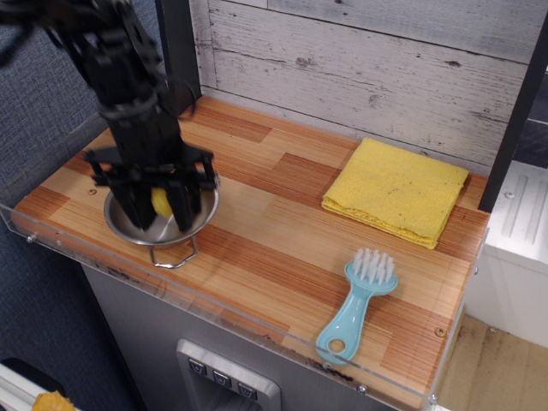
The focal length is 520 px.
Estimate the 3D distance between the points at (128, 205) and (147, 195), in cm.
2.3
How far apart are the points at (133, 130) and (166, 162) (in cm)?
3.2
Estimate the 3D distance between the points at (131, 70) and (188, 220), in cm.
12.0
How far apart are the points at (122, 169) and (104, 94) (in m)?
0.069
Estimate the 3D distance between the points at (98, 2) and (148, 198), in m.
0.173
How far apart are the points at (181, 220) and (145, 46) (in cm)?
12.9
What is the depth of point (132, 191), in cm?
39.7
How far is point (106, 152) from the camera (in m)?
0.391
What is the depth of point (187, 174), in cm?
38.0
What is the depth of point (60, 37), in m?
0.315
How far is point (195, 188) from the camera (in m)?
0.383
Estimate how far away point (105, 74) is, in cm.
33.0
